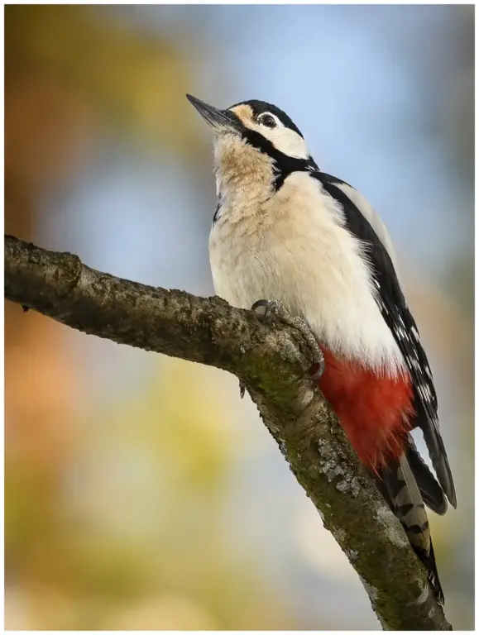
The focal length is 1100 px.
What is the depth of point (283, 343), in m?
0.36
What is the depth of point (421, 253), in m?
0.46
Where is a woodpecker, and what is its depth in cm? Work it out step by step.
Location: (336, 302)
Edge pixels: (232, 107), (443, 599)
Apparent span = sqrt((443 - 232)^2 + (599 - 107)^2) = 535 px
Actual span: about 20.5 cm
Depth = focal length * actual span / apparent span = 1100 * 20.5 / 535 = 42.1 cm
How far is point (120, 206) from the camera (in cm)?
45.6
